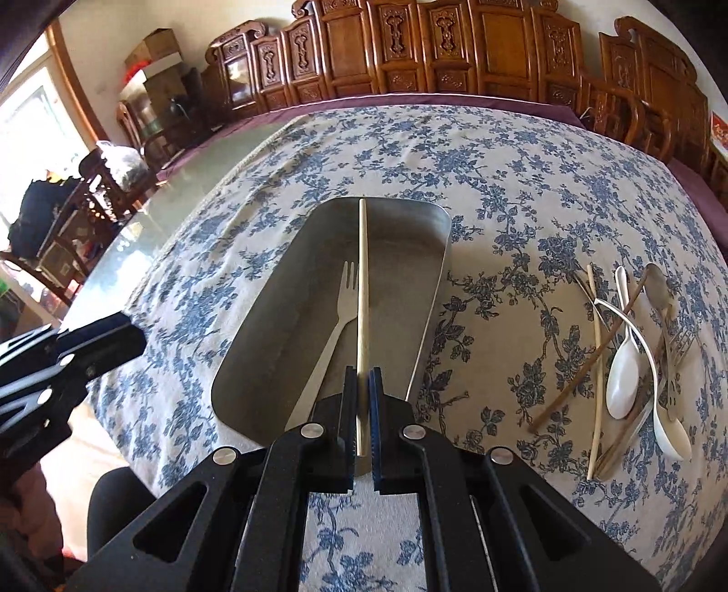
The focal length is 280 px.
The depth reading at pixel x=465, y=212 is 27.8 centimetres.
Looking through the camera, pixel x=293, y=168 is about 41.7 centimetres away.
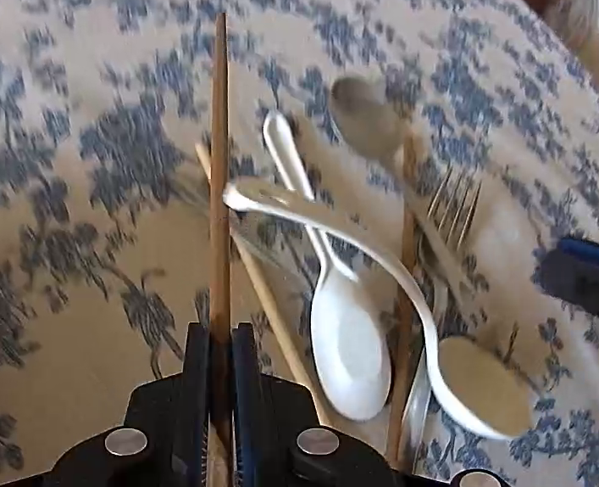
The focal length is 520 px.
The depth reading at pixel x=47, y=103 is 23.7 centimetres.
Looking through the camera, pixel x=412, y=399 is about 21.7 centimetres away.
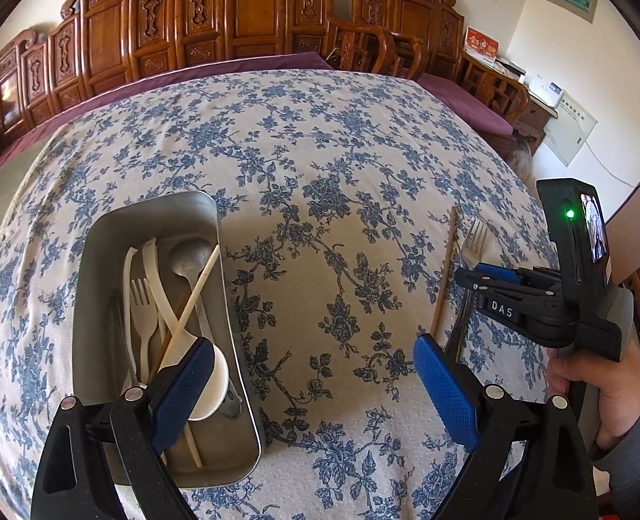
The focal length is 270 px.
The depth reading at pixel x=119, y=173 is 26.6 centimetres.
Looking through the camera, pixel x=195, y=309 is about 19.4 centimetres away.
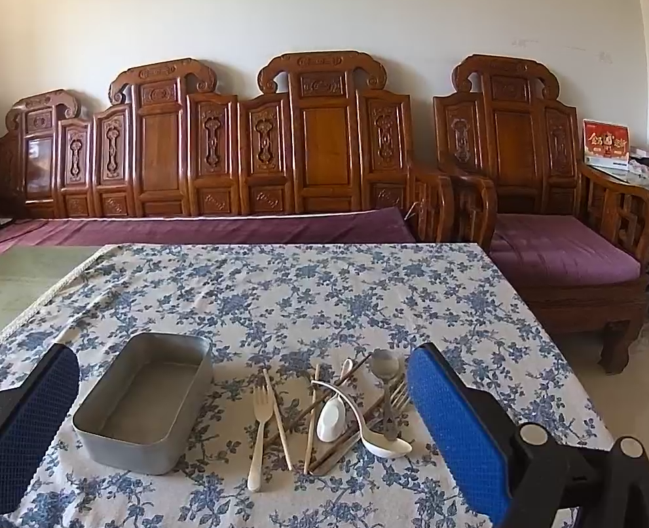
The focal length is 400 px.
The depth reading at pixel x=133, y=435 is 42.2 centimetres.
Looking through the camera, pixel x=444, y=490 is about 36.9 centimetres away.
